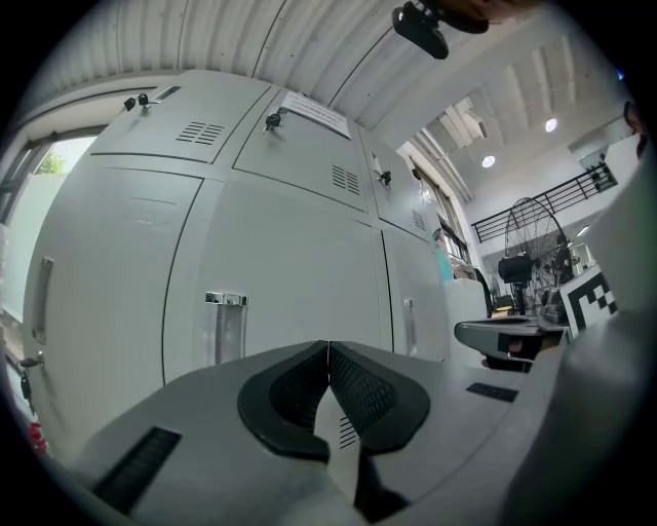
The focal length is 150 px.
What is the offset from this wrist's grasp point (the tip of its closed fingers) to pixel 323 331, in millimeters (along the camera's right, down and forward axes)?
(-15, 35, 82)

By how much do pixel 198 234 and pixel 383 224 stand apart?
1.095 ft

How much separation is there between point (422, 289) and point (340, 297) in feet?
0.78

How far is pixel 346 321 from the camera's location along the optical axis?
21.5 centimetres

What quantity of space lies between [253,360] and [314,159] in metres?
0.34

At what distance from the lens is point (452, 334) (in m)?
0.40

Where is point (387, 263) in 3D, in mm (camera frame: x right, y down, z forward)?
(116, -1, 297)

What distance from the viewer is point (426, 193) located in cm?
85.2

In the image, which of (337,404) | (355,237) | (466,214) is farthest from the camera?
(466,214)

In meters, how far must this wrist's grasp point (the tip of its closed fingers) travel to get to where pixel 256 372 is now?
0.07

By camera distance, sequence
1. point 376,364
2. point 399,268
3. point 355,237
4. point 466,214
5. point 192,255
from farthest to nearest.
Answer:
point 466,214
point 399,268
point 355,237
point 192,255
point 376,364

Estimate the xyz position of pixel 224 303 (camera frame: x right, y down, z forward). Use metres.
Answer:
(-0.111, 0.042, 0.143)

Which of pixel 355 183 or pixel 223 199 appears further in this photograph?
pixel 355 183

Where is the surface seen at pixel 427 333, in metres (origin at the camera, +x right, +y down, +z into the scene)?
(0.225, 0.159, 0.302)

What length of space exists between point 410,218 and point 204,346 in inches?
20.47

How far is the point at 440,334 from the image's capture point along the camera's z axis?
34.9 cm

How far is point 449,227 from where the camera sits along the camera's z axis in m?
2.98

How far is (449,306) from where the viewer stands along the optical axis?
0.42 m

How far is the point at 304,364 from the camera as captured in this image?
77mm

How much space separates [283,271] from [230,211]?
0.10m

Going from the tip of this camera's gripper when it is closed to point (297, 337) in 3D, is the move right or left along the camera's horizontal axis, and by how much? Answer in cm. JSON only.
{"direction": "left", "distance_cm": 4.6}

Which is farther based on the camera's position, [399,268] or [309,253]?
[399,268]

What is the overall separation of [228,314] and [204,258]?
6.8cm

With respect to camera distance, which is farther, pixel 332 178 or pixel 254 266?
pixel 332 178

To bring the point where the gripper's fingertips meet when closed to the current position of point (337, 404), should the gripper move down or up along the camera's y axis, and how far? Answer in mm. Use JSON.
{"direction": "down", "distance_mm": 139}

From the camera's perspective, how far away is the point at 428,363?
0.07 meters

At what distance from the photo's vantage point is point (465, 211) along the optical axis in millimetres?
4405
